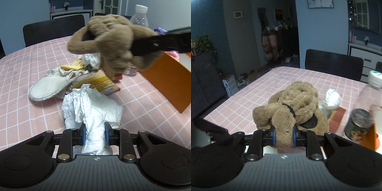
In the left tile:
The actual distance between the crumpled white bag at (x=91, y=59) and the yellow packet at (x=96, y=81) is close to 7.3 cm.
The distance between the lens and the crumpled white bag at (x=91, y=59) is 30.2 cm.
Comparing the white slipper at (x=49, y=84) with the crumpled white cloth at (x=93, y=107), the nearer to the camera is the crumpled white cloth.
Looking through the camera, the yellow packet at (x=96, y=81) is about 27.5 cm away.
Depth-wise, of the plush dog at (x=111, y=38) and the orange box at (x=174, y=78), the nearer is the plush dog.
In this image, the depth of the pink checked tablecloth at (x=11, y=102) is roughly 24.9 cm.
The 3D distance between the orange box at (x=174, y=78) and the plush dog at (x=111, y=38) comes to 23.1 cm.
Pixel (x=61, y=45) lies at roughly 49.2 cm from the camera.
